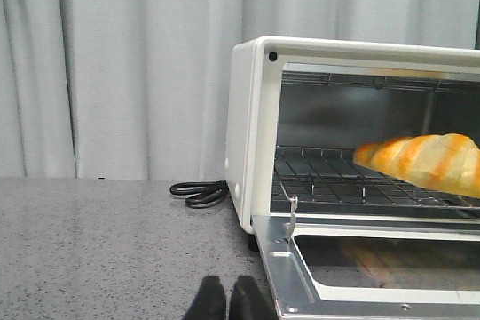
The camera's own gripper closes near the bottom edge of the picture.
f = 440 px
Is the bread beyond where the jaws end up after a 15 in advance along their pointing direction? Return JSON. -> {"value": false}
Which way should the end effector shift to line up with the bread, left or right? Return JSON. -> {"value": "right"}
